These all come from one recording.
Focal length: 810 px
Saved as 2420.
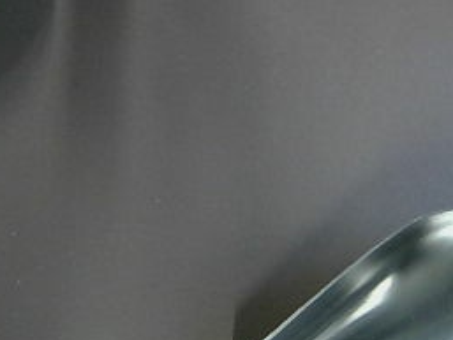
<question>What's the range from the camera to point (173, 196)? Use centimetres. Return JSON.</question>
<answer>{"answer_cm": 39}</answer>
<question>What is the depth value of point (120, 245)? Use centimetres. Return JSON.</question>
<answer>{"answer_cm": 38}</answer>
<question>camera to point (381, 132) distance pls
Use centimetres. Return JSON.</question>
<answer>{"answer_cm": 40}</answer>
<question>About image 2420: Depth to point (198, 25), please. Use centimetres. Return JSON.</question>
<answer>{"answer_cm": 40}</answer>
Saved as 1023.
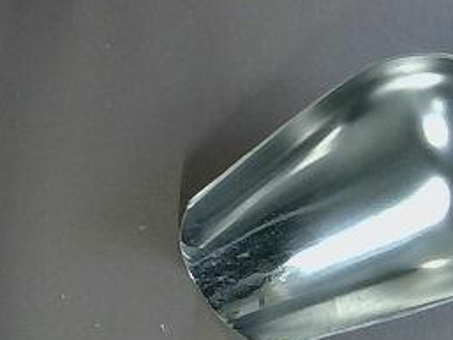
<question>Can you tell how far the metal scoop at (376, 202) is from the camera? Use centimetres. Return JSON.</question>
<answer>{"answer_cm": 36}</answer>
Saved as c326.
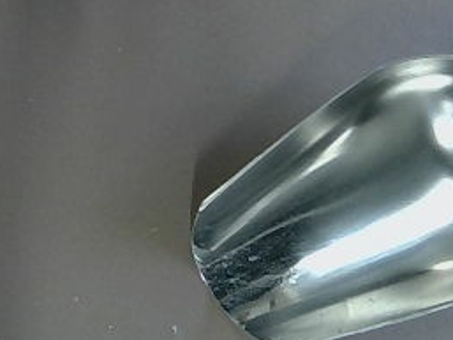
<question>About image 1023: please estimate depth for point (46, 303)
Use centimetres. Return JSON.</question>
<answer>{"answer_cm": 37}</answer>
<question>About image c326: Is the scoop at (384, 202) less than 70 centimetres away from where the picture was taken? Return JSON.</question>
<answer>{"answer": true}</answer>
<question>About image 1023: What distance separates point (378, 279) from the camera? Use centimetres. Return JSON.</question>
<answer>{"answer_cm": 36}</answer>
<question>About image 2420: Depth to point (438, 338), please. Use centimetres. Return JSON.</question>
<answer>{"answer_cm": 37}</answer>
